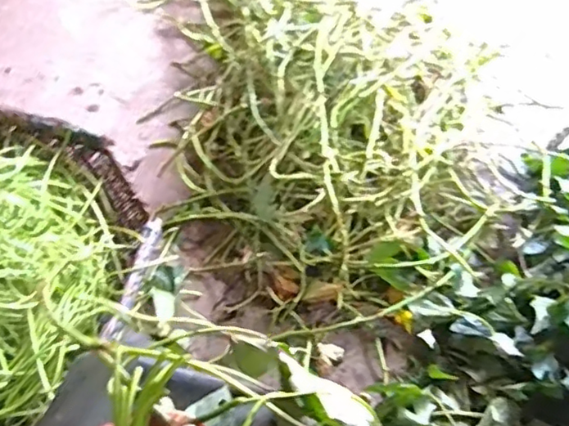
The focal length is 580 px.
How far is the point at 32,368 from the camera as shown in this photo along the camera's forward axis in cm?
82.4

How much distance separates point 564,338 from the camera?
92.6 centimetres

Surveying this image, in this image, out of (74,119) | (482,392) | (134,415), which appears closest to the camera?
(134,415)

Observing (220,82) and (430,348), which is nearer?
(430,348)

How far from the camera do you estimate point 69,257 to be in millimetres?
953

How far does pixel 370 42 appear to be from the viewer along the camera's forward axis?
1.16 m

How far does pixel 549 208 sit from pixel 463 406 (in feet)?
1.25

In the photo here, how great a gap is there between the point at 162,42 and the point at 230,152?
38.3 cm

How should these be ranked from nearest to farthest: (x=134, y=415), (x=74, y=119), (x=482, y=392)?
1. (x=134, y=415)
2. (x=482, y=392)
3. (x=74, y=119)

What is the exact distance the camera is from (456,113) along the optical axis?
1.15m

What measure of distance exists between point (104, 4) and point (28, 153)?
0.50 m

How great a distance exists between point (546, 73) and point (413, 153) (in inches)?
18.94

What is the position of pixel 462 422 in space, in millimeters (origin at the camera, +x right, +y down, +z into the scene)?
(282, 340, 920)

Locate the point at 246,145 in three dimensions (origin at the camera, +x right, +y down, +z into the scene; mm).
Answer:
(-79, -120, 1143)

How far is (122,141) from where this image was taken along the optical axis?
4.025 ft

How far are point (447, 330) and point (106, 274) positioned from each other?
59.7cm

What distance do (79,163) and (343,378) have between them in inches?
25.13

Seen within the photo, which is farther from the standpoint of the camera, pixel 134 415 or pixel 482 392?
pixel 482 392

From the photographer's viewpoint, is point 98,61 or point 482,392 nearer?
point 482,392

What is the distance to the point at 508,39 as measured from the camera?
143.2cm

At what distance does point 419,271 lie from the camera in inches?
41.92

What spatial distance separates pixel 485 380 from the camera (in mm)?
951

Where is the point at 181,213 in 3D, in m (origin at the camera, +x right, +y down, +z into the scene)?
(-0.202, 0.005, 1.117)
